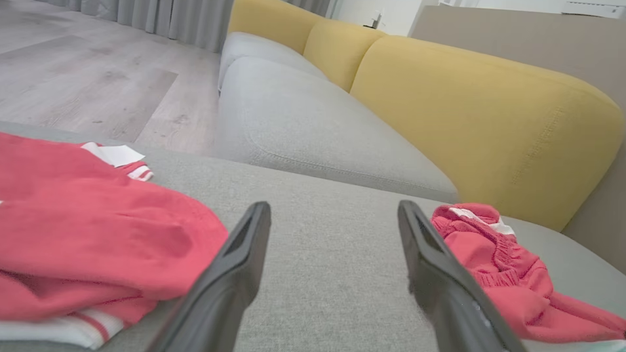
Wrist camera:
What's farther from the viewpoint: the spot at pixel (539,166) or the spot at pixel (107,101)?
The spot at pixel (107,101).

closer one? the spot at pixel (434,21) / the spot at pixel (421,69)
The spot at pixel (421,69).

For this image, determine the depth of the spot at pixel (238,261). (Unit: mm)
79 mm.

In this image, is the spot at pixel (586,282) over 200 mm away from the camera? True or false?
True.

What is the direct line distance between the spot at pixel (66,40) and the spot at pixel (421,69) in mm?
2147 mm.

